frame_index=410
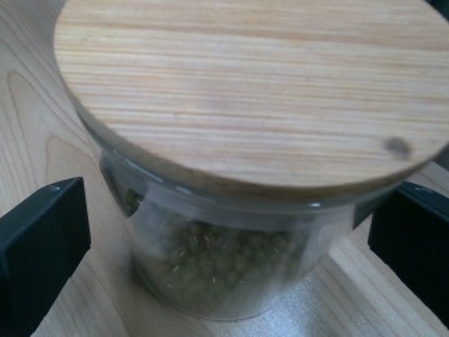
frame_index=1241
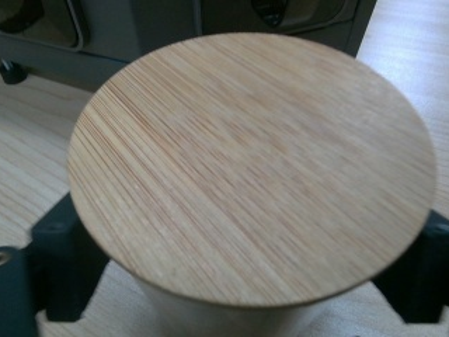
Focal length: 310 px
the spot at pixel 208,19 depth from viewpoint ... 0.136 m
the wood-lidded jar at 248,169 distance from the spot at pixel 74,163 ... 0.034 m
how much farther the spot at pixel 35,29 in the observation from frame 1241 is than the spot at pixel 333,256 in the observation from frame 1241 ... 0.104 m
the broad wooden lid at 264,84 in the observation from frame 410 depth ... 0.055 m
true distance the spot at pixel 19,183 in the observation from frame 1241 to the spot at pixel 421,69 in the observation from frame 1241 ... 0.261 m
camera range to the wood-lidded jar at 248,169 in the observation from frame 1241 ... 0.058 m
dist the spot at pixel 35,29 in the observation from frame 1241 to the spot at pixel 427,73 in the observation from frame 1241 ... 0.241 m
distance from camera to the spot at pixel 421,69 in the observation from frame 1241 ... 0.215 m
